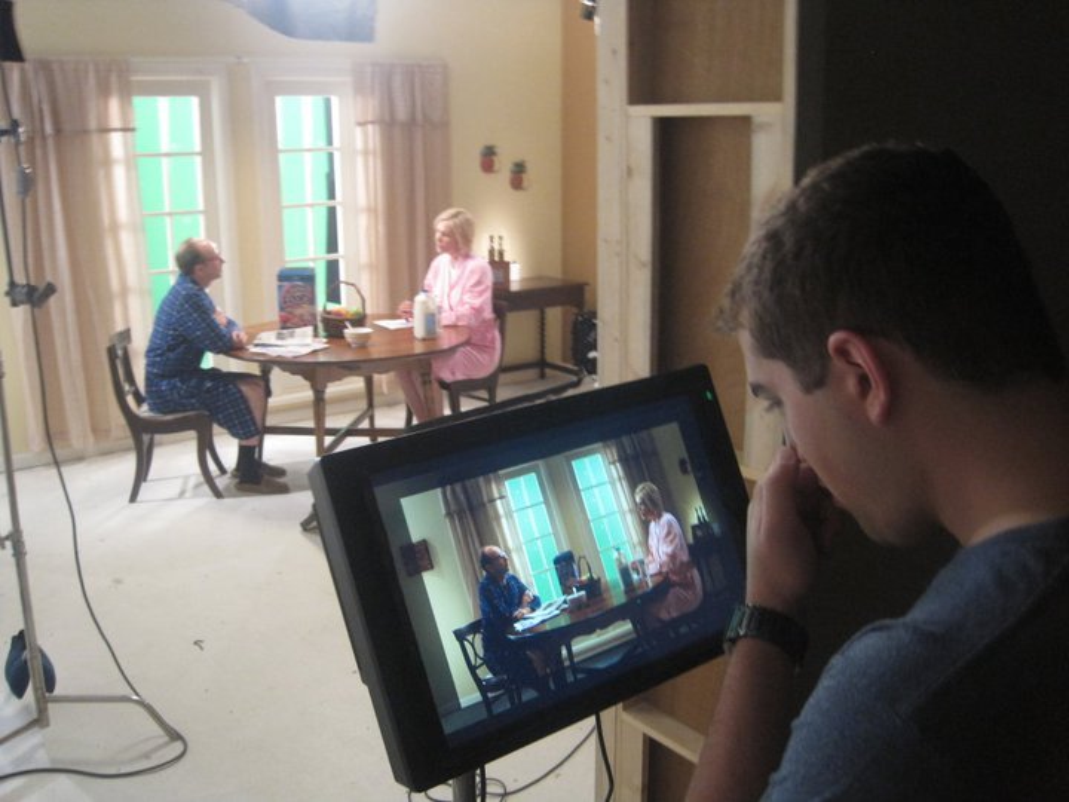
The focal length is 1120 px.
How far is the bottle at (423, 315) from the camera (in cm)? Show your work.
Endpoints: (424, 291), (425, 339)
True span ≈ 23.6 cm
Span in pixels = √((425 - 424)² + (339 - 291)²) = 48 px
Depth = focal length × true span / span in pixels = 1120 × 23.6 / 48 = 550.7 cm
